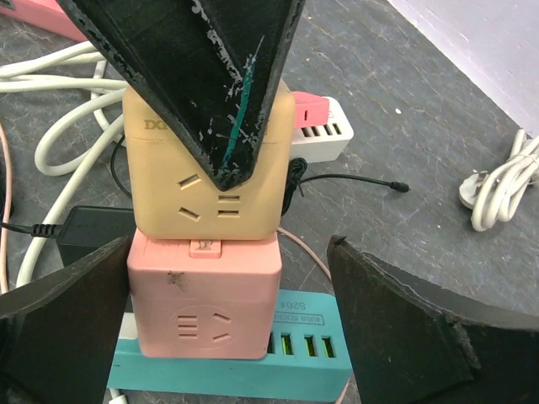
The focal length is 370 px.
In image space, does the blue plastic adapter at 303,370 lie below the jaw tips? Yes.
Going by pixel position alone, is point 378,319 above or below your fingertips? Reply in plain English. Point 378,319 appears below the fingertips in the picture.
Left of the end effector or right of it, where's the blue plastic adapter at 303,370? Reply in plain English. With the gripper as reference, the blue plastic adapter at 303,370 sits to the right.
